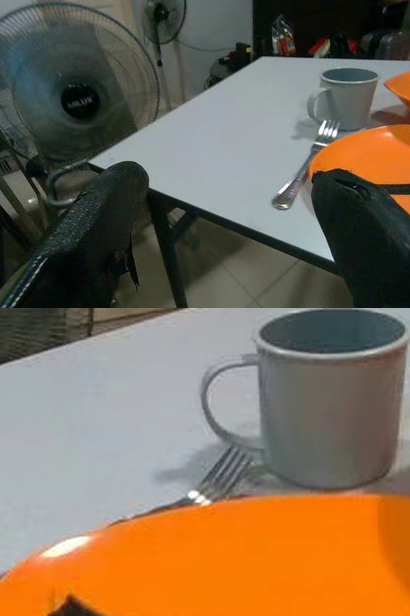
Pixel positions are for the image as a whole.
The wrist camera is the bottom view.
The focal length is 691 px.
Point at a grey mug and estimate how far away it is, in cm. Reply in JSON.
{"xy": [331, 393], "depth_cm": 32.9}
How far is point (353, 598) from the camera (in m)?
0.281
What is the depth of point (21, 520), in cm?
37.6
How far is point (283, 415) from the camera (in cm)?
34.9
